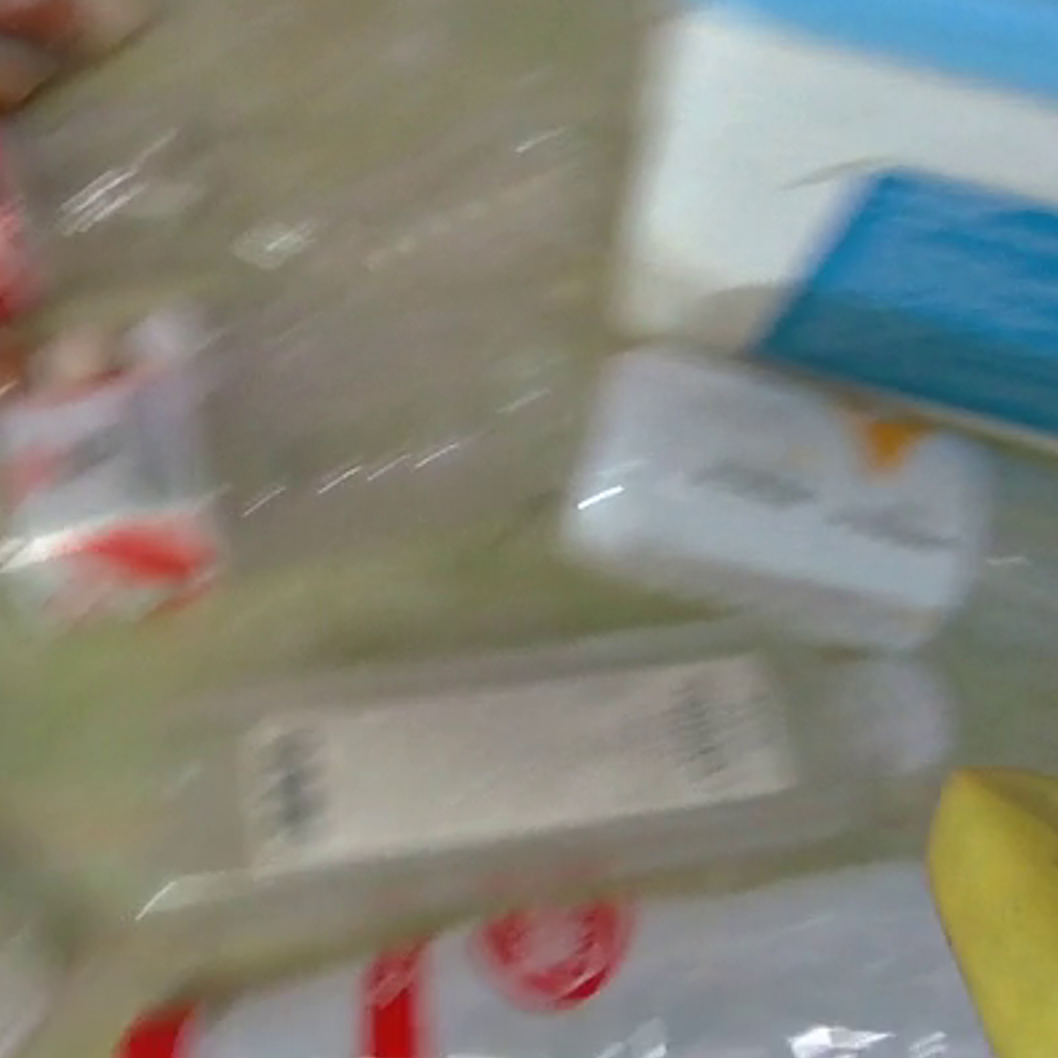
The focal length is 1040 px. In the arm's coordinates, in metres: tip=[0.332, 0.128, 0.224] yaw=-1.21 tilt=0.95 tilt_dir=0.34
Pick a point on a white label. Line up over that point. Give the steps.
White label: pixel (443, 771)
Going straight down, the gripper lands at: (394, 944)
Offset right in the picture ≈ 0.012 m
Offset up in the picture ≈ 0.035 m
Picture right, in the arm's axes = (cos(yaw), sin(yaw)) = (cos(-1.21), sin(-1.21)) = (0.353, -0.936)
Picture up, in the arm's axes = (-sin(yaw), cos(yaw)) = (0.936, 0.353)
Move = offset right · picture right + offset up · picture up = 0.012 · (0.353, -0.936) + 0.035 · (0.936, 0.353) = (0.037, 0.001) m
Goal = tip + move = (0.332, 0.128) + (0.037, 0.001) = (0.369, 0.129) m
Distance to move = √(0.037² + 0.001²) = 0.037 m
Already lined up (within 0.02 m)? 0.037 ≥ 0.02, so no
